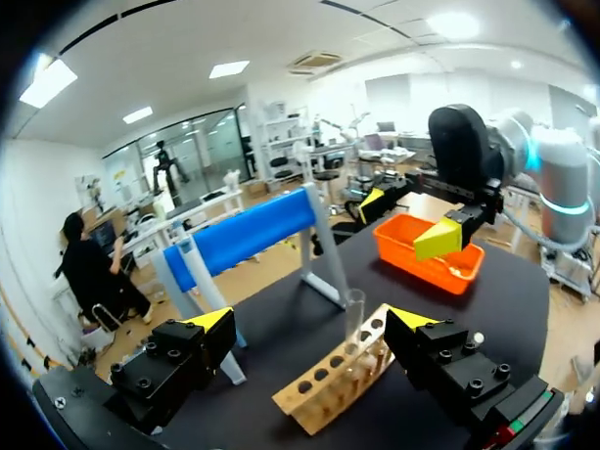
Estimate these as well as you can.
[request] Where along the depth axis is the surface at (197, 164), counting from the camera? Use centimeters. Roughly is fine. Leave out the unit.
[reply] 505
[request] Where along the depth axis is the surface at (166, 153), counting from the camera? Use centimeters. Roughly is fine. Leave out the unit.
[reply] 239
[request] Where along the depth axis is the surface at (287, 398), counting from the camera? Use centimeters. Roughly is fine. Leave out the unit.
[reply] 20
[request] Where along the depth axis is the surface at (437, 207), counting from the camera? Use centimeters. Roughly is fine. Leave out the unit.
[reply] 232
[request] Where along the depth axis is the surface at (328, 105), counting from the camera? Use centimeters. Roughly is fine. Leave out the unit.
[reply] 506
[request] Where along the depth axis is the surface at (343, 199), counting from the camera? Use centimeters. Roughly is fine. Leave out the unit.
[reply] 316
